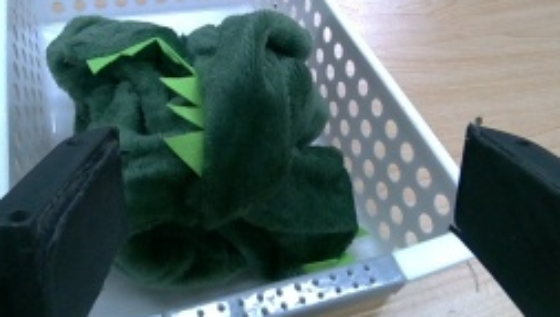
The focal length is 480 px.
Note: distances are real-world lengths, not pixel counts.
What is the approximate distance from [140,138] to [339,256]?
0.110 m

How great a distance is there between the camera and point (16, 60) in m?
0.213

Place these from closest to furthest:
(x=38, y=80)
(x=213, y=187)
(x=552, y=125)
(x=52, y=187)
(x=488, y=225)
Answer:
(x=52, y=187) < (x=488, y=225) < (x=213, y=187) < (x=38, y=80) < (x=552, y=125)

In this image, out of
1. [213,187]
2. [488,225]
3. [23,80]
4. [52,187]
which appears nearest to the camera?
[52,187]

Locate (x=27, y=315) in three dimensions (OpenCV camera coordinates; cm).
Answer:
(-3.5, 2.2, 6.6)

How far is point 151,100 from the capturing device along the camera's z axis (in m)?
0.197

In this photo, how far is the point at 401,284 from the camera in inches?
6.56

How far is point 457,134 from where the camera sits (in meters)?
0.321

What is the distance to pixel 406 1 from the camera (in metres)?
0.411

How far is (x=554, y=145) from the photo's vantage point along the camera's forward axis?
0.331 m

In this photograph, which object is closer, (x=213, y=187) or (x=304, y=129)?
(x=213, y=187)

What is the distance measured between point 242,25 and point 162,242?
88 millimetres

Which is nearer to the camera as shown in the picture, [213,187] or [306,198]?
[213,187]

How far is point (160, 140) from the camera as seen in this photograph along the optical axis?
166mm

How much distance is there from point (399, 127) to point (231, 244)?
0.092 meters

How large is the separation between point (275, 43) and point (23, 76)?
126 mm

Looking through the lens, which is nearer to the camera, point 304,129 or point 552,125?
point 304,129

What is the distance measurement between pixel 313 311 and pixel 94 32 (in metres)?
0.153

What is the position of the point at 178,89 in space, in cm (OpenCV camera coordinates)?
(-3.9, -2.6, 18.1)

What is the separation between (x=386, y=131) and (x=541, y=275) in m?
0.154

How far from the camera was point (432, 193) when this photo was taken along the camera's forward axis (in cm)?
21.0

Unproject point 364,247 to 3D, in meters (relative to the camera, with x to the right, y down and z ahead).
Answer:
(0.042, 0.045, 0.255)

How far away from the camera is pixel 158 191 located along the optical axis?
16.0 centimetres
